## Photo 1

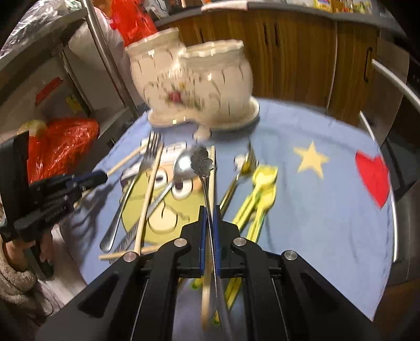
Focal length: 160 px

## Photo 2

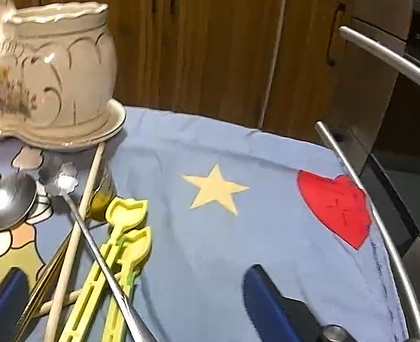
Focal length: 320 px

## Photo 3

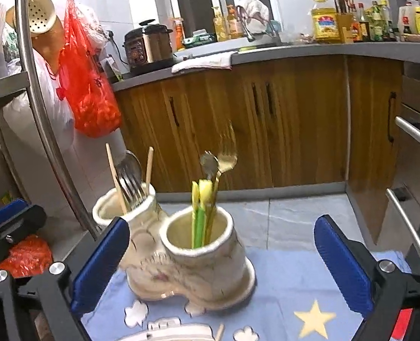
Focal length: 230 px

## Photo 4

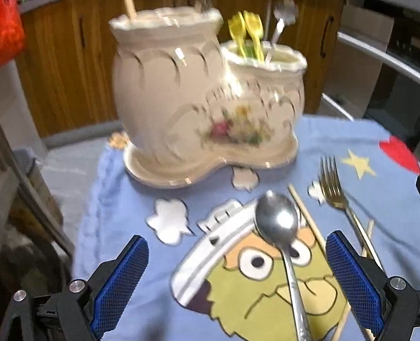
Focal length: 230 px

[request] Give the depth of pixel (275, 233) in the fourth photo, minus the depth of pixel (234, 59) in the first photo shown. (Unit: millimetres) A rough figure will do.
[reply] 37 millimeters.
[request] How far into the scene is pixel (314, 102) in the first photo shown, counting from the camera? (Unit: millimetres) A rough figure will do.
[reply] Around 857 millimeters.
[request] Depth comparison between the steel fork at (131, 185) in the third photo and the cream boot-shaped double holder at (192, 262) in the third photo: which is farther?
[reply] The steel fork.
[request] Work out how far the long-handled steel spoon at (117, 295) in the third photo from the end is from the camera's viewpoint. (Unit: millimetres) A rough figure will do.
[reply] Around 140 millimeters.
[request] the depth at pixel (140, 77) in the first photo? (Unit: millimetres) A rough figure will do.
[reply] Around 176 millimeters.
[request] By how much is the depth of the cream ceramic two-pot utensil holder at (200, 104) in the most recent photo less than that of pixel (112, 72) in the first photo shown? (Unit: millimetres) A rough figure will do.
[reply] 221 millimeters.
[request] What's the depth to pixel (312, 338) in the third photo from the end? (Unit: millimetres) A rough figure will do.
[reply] Around 77 millimeters.
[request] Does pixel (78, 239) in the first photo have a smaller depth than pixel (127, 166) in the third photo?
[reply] Yep.
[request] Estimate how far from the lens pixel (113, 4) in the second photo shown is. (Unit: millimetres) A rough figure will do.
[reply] Around 935 millimeters.
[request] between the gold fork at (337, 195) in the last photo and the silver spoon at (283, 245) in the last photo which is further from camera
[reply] The gold fork.
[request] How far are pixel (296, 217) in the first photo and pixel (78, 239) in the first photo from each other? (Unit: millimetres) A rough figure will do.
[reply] Around 277 millimeters.
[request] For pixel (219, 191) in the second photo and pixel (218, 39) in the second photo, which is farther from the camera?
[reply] Pixel (218, 39) in the second photo.
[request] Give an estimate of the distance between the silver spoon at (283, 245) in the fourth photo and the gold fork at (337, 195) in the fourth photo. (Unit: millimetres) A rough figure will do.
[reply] Around 90 millimeters.
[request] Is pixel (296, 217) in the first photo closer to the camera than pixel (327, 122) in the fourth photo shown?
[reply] Yep.
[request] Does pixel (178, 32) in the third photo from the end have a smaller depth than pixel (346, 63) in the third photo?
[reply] Nope.
